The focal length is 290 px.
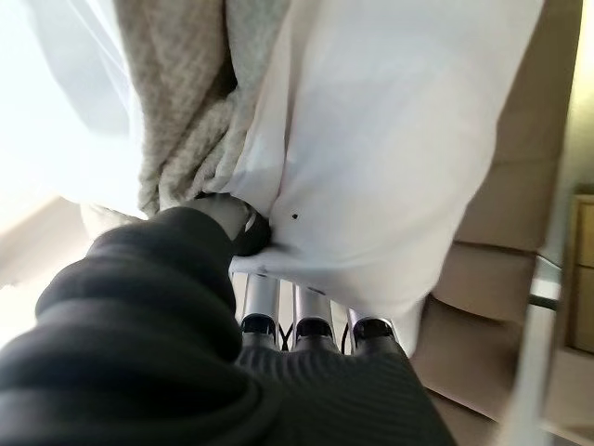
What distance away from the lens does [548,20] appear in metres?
0.296

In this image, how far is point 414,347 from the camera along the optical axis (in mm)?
627

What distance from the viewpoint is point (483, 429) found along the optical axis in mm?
540
